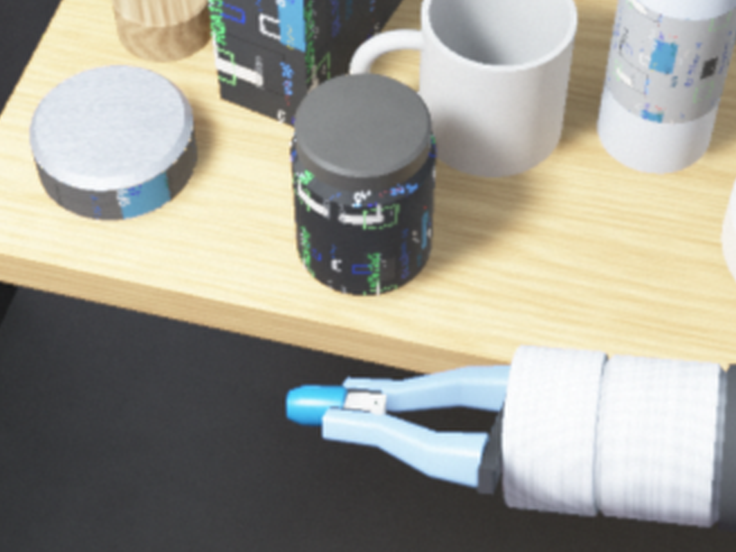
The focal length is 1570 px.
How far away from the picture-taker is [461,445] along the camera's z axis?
563 millimetres

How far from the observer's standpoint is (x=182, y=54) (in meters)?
0.87

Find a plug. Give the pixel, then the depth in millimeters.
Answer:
[326, 398], 605 millimeters

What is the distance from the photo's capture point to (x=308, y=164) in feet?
2.35

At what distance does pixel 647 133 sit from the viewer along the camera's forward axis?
0.81m

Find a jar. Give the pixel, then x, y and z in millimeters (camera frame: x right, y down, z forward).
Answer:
(362,185), at (-3, -41, 710)

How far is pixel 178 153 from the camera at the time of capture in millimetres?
798

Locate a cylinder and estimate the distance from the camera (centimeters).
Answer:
[162,10], 85.8 centimeters

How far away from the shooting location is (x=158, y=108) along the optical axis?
2.661 ft

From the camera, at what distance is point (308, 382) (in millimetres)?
1822

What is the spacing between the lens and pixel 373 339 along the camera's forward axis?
0.78 m
